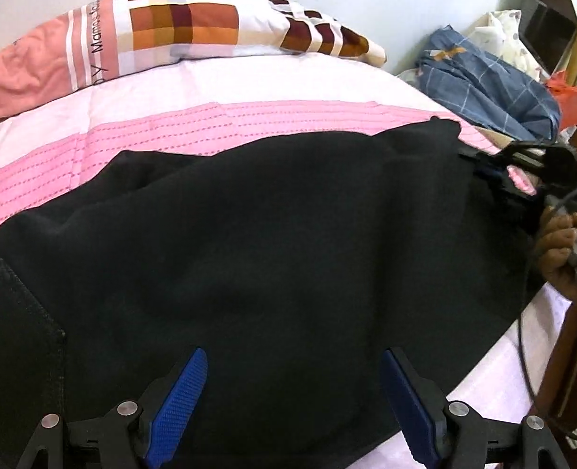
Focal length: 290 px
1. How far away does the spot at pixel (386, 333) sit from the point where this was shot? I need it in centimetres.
15.1 cm
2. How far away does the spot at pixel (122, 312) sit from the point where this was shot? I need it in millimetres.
123 mm
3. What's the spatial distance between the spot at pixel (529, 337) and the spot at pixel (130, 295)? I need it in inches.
11.9 in
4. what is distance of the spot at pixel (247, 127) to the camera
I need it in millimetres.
270 mm
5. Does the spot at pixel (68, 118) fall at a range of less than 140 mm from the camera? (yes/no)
no
